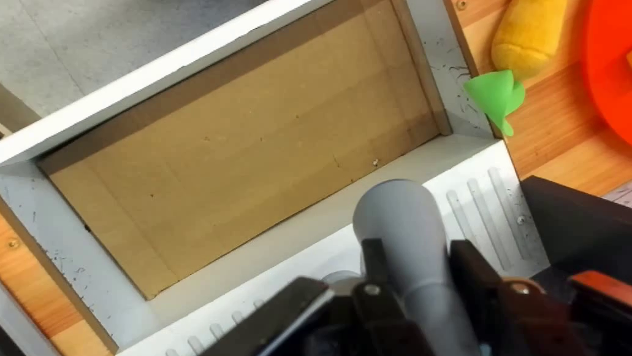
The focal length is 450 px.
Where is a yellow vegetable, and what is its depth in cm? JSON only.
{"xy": [526, 40], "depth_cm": 28.4}
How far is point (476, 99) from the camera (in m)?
0.311
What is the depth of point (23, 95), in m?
0.776
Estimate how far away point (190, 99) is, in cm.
36.6
